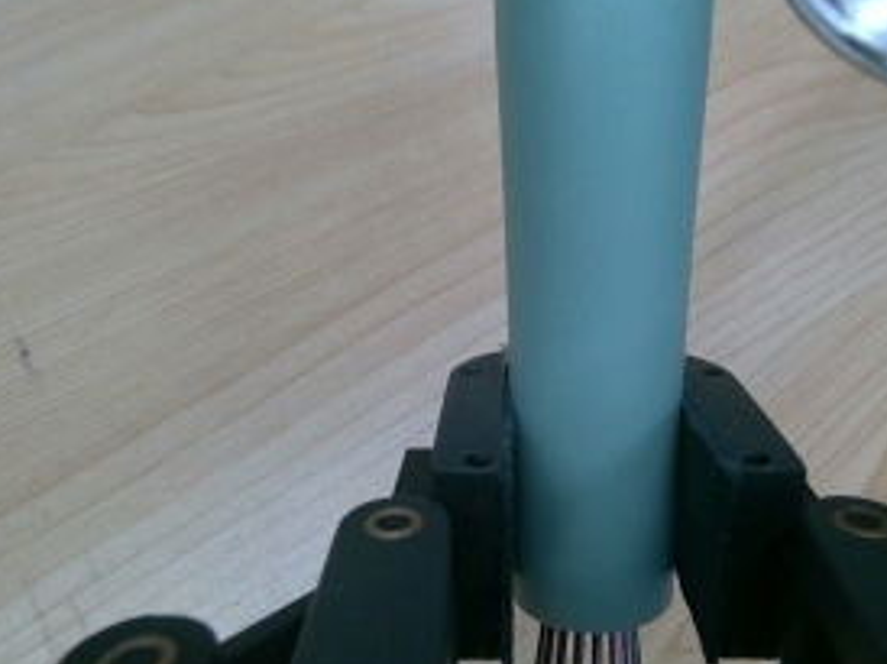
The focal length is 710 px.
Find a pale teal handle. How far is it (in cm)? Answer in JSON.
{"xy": [603, 43], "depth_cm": 6.8}
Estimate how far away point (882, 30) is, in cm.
24.9
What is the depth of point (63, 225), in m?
0.219
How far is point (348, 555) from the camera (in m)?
0.066
